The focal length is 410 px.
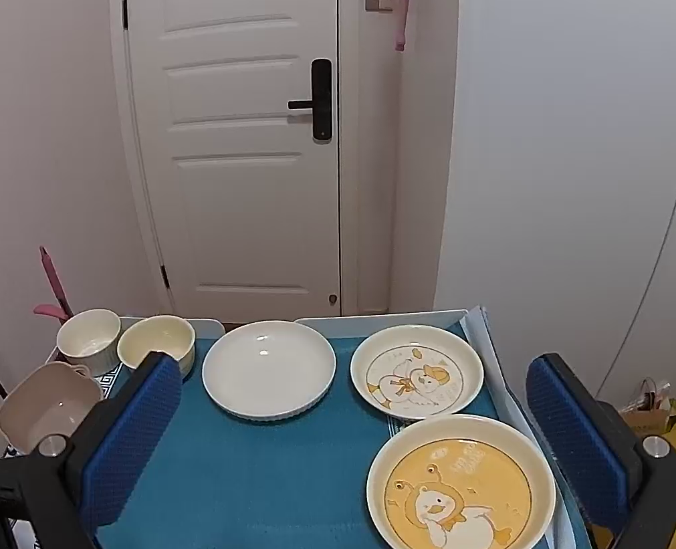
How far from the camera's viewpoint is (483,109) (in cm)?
54.5

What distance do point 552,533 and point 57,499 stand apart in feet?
1.55

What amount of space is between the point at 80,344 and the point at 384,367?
0.47 meters

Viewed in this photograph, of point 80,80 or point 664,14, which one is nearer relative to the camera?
point 664,14

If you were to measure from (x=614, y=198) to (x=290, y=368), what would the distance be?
621mm

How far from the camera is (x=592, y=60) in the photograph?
0.48 m

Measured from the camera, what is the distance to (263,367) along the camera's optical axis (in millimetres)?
577

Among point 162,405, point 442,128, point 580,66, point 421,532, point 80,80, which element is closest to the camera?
point 162,405

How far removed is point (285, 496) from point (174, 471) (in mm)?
139

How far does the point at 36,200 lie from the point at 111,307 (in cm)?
54.0

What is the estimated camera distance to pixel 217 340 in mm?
616

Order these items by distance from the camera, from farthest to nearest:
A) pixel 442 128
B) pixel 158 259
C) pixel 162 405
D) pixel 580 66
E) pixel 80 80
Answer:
pixel 158 259
pixel 80 80
pixel 442 128
pixel 580 66
pixel 162 405

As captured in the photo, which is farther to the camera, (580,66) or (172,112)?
(172,112)

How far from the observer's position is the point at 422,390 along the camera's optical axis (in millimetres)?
538

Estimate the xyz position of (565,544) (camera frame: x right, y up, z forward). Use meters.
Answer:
(0.239, -0.300, 0.323)

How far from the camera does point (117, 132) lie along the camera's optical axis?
4.183ft

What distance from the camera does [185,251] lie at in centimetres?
159.7

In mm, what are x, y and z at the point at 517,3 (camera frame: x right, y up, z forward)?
(253, 378, 446)

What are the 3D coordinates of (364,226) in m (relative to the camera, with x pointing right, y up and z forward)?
(0.097, 0.180, 1.530)

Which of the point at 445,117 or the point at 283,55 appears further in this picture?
the point at 283,55

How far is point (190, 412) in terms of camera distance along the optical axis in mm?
510

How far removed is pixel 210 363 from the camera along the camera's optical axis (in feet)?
1.80

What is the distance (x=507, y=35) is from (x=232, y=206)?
3.914 ft
